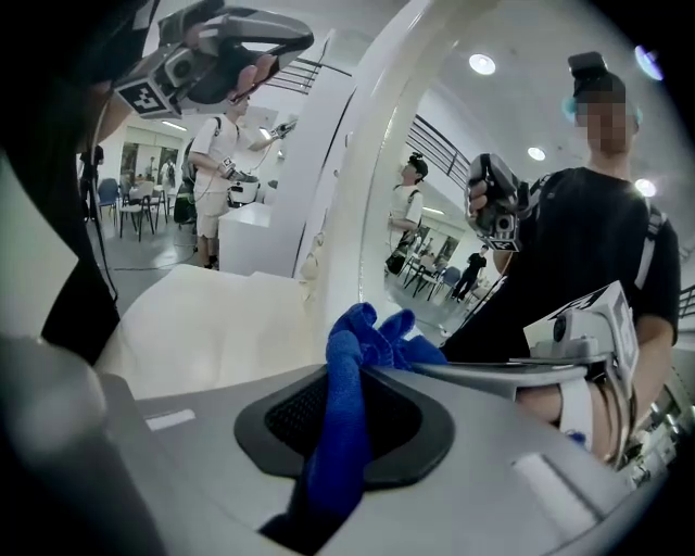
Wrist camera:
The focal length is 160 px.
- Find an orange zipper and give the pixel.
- not found
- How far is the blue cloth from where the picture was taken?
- 11.0 cm
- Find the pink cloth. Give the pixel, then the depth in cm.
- no pink cloth visible
